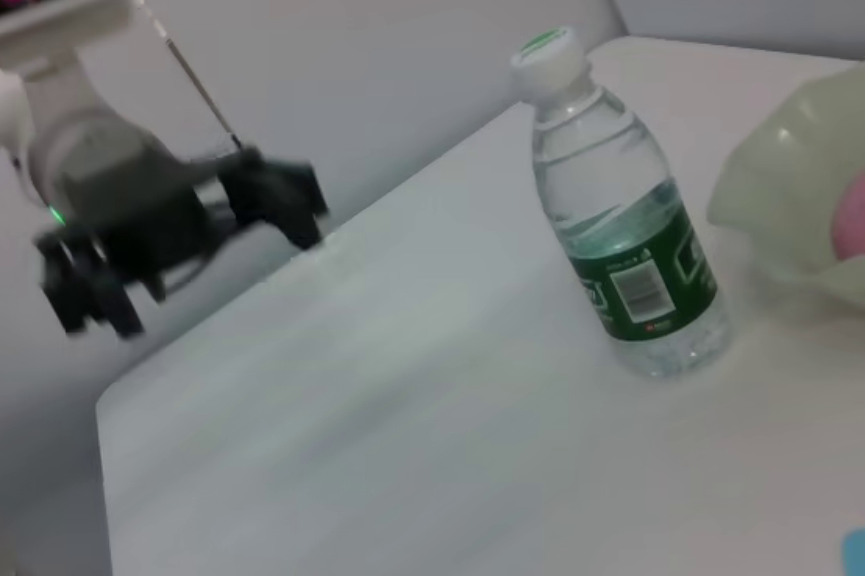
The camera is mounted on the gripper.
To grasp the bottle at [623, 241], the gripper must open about 0.06 m.
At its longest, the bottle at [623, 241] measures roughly 0.18 m.
